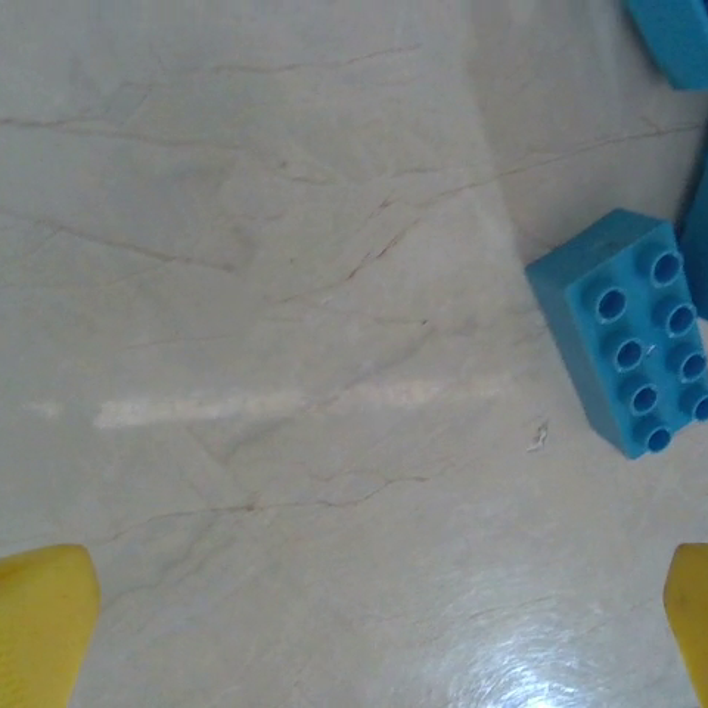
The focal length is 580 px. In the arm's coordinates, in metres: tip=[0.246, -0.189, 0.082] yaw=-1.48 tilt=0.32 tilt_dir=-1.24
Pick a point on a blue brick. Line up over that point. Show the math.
Blue brick: at (707, 44)
Spot straight below the gripper: (300, 402)
Gap right in the picture ~ 0.085 m
Gap up in the picture ~ 0.083 m
Picture right, in the arm's axes = (cos(yaw), sin(yaw)) = (cos(-1.48), sin(-1.48)) = (0.091, -0.996)
Picture up, in the arm's axes = (-sin(yaw), cos(yaw)) = (0.996, 0.091)
Move = gap right * picture right + gap up * picture up = 0.085 * (0.091, -0.996) + 0.083 * (0.996, 0.091) = (0.090, -0.077) m
New position = tip + move = (0.246, -0.189) + (0.090, -0.077) = (0.336, -0.266) m
Distance to move = sqrt(0.090**2 + (-0.077)**2) = 0.118 m
Lined up already (within 0.02 m)? 0.118 >= 0.02, so no
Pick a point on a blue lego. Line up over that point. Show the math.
Blue lego: at (609, 288)
Spot straight below the gripper: (300, 402)
Gap right in the picture ~ 0.070 m
Gap up in the picture ~ 0.031 m
Picture right, in the arm's axes = (cos(yaw), sin(yaw)) = (cos(-1.48), sin(-1.48)) = (0.091, -0.996)
Picture up, in the arm's axes = (-sin(yaw), cos(yaw)) = (0.996, 0.091)
Move = gap right * picture right + gap up * picture up = 0.070 * (0.091, -0.996) + 0.031 * (0.996, 0.091) = (0.037, -0.067) m
New position = tip + move = (0.246, -0.189) + (0.037, -0.067) = (0.283, -0.256) m
Distance to move = sqrt(0.037**2 + (-0.067)**2) = 0.077 m
Lined up already (within 0.02 m)? 0.077 >= 0.02, so no
